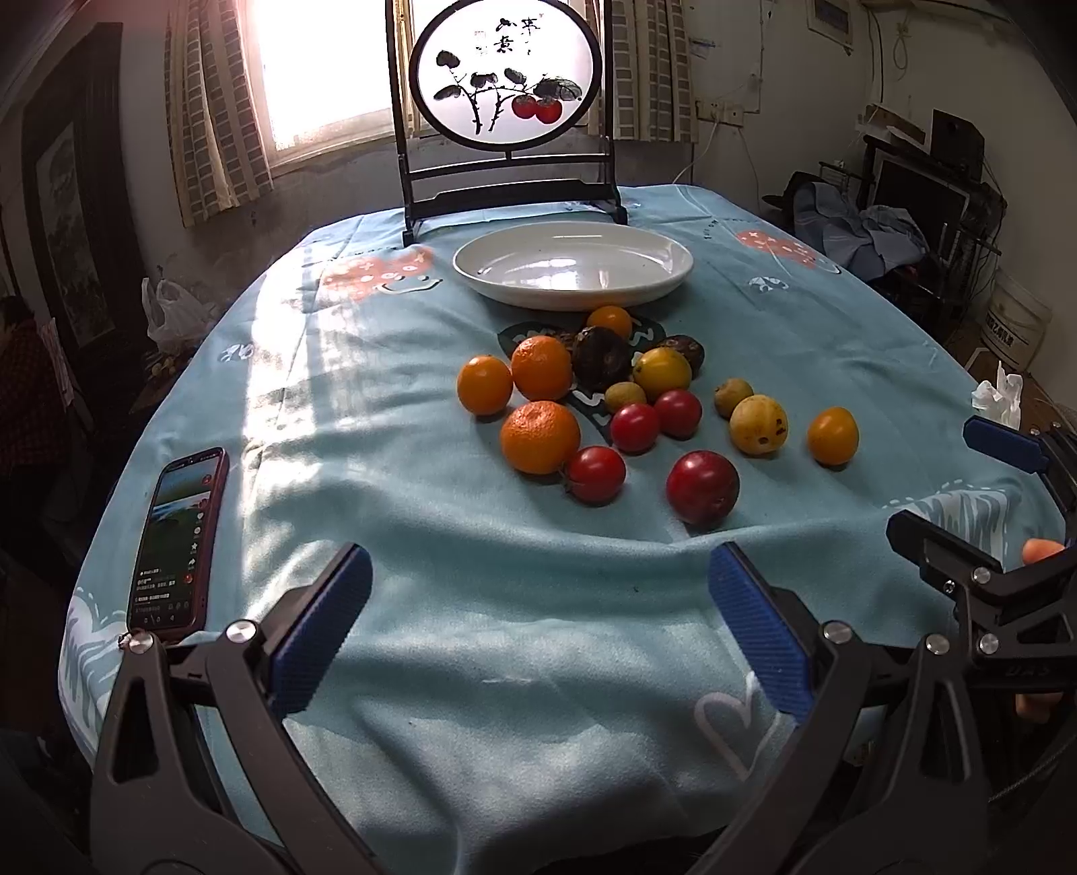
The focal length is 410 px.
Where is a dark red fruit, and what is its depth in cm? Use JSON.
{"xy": [705, 481], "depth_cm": 19.4}
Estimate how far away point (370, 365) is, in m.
0.333
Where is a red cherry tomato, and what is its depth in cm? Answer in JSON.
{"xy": [596, 472], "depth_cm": 21.5}
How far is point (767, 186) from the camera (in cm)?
118.3
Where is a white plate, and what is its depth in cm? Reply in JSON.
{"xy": [544, 265], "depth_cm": 45.5}
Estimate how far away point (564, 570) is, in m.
0.187
